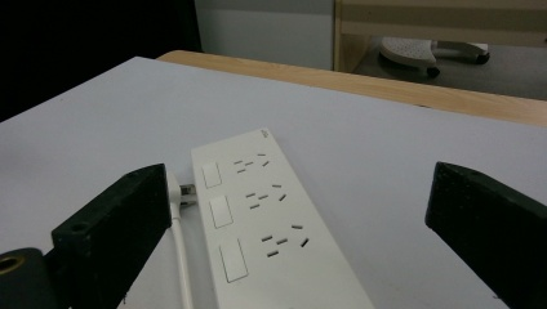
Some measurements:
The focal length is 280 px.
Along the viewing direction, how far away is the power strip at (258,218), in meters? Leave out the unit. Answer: 0.211
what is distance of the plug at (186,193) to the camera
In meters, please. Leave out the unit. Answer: 0.250
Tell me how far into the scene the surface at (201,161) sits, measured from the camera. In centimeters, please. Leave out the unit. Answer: 26.9
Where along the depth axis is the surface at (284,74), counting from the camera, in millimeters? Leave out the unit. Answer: 486
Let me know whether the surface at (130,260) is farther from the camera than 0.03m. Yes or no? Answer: yes
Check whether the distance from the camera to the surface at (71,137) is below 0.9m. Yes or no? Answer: yes
